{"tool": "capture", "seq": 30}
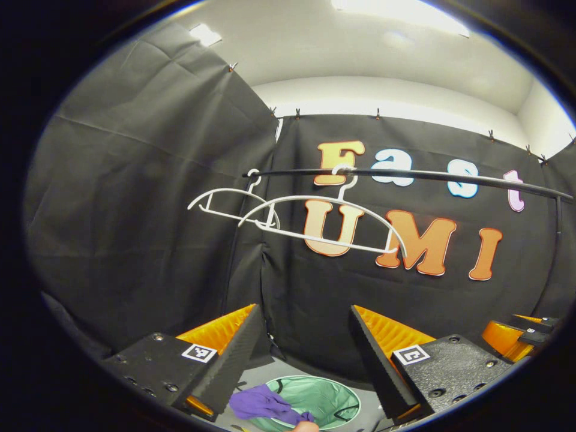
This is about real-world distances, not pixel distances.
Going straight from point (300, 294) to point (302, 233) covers 40.1 cm.
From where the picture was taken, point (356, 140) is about 100.6 cm away.
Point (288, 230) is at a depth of 115.6 cm.
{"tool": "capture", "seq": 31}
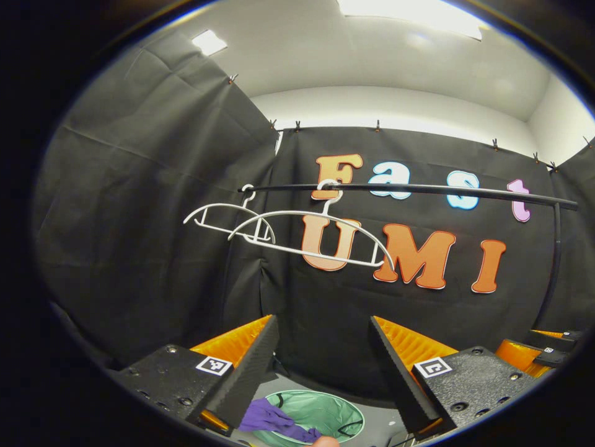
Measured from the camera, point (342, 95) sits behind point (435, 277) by 122.3 cm.
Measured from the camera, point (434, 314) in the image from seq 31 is 67.0 cm away.
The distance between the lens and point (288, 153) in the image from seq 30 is 125.5 cm.
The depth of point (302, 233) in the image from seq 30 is 110.7 cm.
